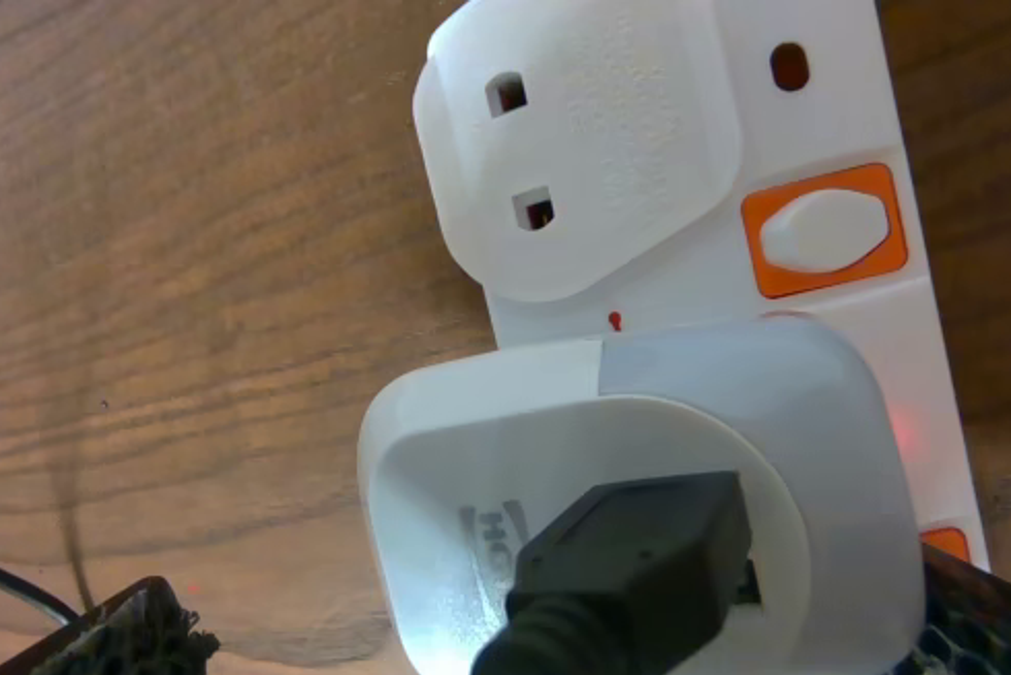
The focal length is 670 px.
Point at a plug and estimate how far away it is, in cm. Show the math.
Pixel: (576, 124)
Edges: (428, 169), (734, 101)
Apparent span = sqrt((734 - 428)^2 + (169 - 101)^2) = 313 px
Actual span ≈ 4.6 cm
Distance = focal length * actual span / apparent span = 670 * 4.6 / 313 = 9.8 cm
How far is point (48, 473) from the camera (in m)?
0.20
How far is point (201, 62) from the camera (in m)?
0.16
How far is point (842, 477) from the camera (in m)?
0.07
